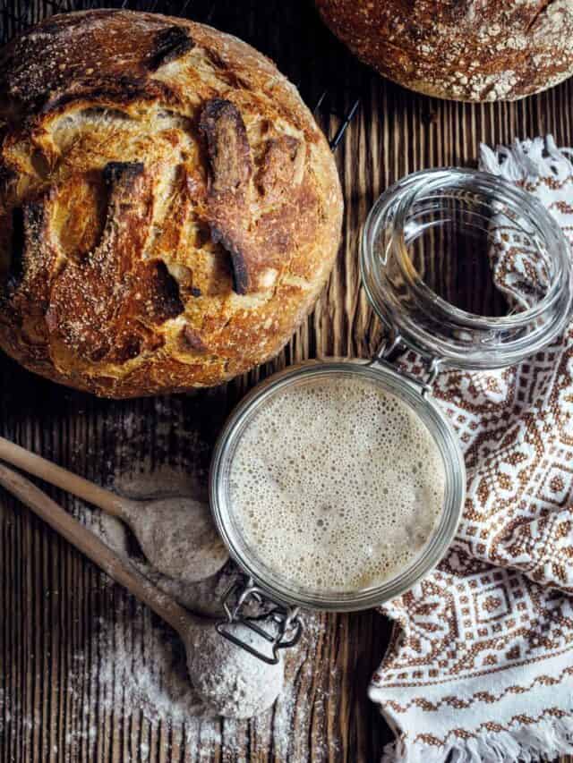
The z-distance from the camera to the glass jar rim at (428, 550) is 501 millimeters.
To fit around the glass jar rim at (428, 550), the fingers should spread 99 millimeters.
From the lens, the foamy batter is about 501 millimeters away.
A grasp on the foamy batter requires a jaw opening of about 84 millimeters.
